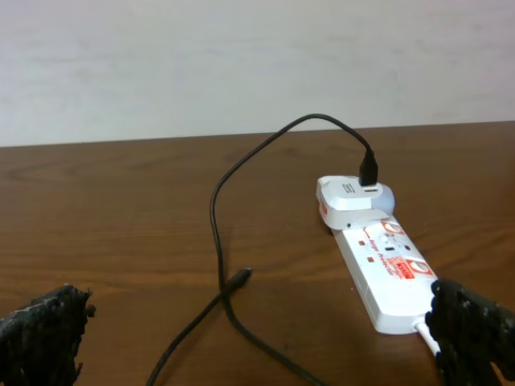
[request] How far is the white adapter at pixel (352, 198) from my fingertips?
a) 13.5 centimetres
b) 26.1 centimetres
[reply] b
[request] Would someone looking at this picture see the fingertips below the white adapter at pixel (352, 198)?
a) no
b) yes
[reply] b
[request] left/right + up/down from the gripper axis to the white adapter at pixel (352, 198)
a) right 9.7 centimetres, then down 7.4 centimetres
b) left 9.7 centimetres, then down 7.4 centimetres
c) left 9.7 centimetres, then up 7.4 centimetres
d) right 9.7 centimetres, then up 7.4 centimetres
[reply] a
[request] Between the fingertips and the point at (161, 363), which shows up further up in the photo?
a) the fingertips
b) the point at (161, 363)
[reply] a
